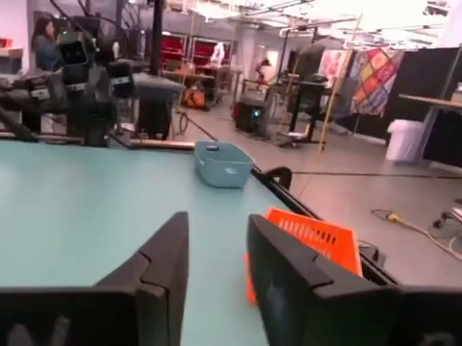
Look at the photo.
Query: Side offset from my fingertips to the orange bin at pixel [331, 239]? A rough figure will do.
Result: right 180mm
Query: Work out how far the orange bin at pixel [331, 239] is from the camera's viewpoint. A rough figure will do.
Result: 417mm
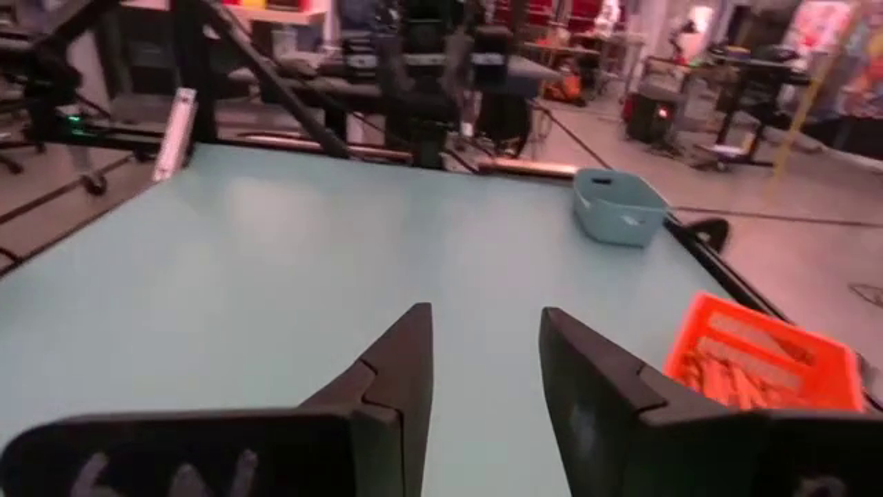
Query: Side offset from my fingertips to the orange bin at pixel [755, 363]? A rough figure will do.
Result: right 254mm
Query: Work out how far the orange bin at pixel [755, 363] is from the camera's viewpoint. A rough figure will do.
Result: 381mm
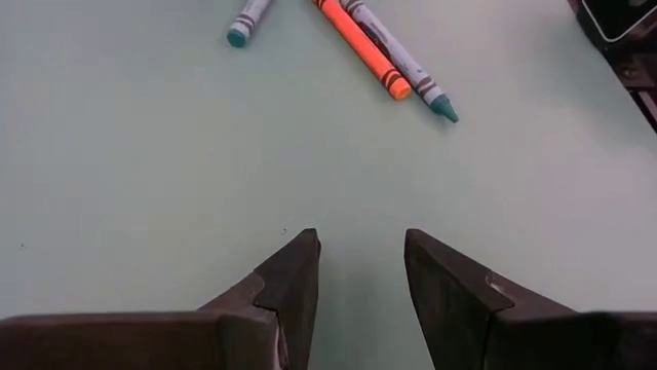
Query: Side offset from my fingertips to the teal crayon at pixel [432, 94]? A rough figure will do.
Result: right 40mm
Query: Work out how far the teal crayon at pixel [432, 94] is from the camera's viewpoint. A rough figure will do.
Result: 165mm
